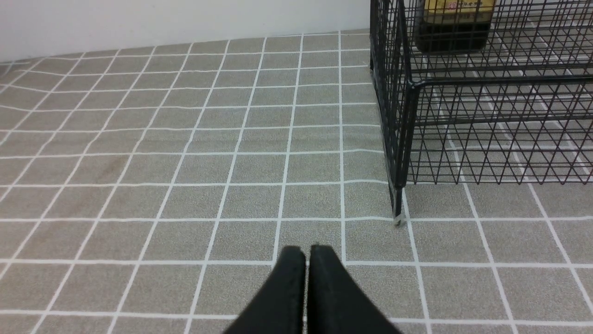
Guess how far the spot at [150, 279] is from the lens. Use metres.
around 0.286 metres

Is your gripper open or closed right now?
It looks closed.

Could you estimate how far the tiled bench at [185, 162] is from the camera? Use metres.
around 0.381 metres

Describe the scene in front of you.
I see a grey tiled surface with pale grout lines that fills most of the view. A wire mesh structure like a basket or rack stands at the upper right, with something partly visible in it. The tips of my dark gripper show at the bottom, and the tiles in front of them are clear.

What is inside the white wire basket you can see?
The wire basket is black, not white; a partly visible yellow and black object is in it.

